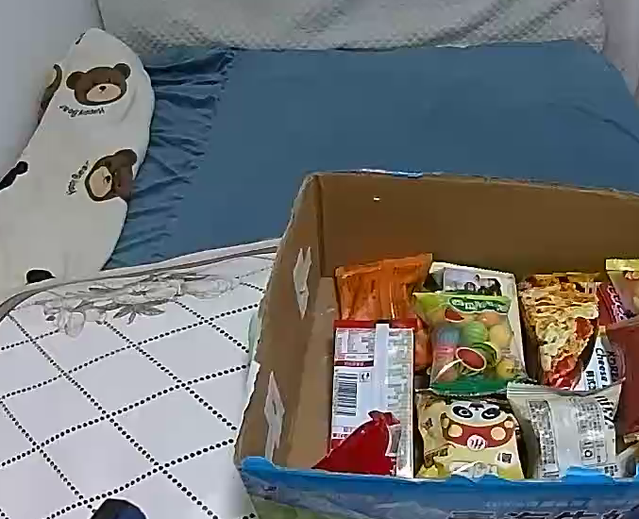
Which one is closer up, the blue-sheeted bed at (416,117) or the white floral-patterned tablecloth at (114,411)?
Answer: the white floral-patterned tablecloth
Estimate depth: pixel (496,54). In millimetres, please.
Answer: 1449 millimetres
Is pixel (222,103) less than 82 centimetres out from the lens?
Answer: no
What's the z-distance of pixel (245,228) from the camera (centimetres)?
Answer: 108.0 centimetres
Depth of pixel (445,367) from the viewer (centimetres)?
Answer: 35.6 centimetres
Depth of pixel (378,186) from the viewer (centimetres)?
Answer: 43.4 centimetres
